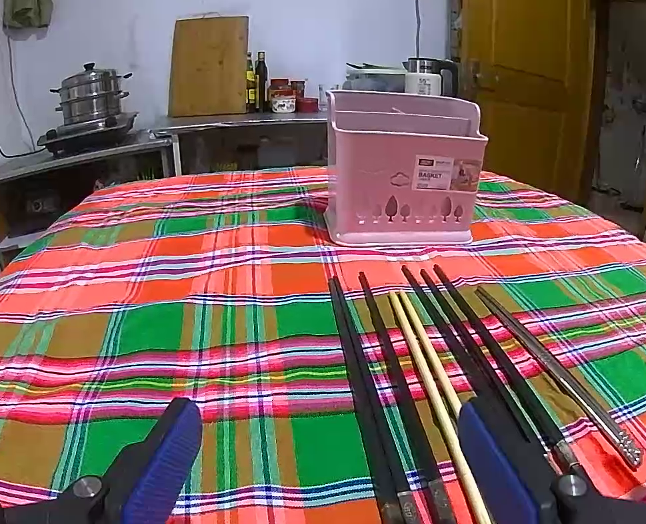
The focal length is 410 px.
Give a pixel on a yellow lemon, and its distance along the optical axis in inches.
No yellow lemon in view
Locate the basket and estimate the distance from the camera (inches).
<403, 174>, 14.4 inches
What's the range from the camera to the plaid tablecloth at pixel <203, 307> (inches)?
Around 11.1 inches
